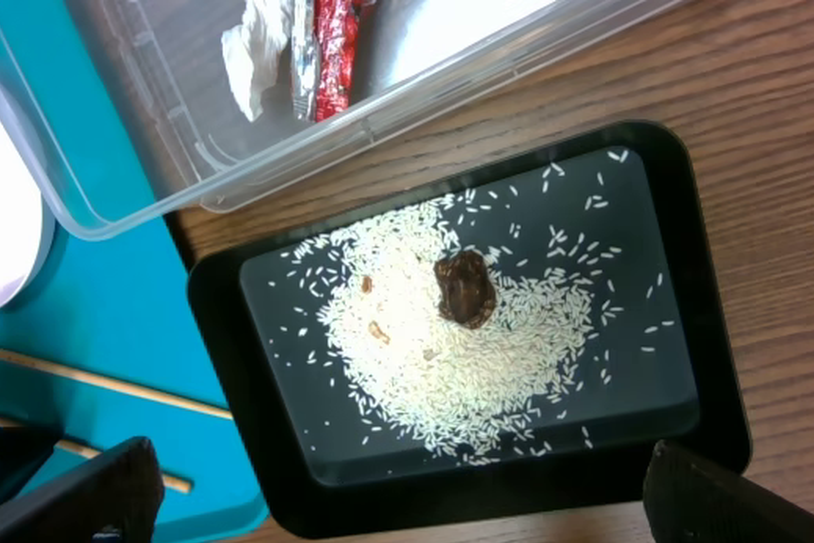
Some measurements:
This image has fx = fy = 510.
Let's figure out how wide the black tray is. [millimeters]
198 mm.
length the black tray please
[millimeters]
282 mm.
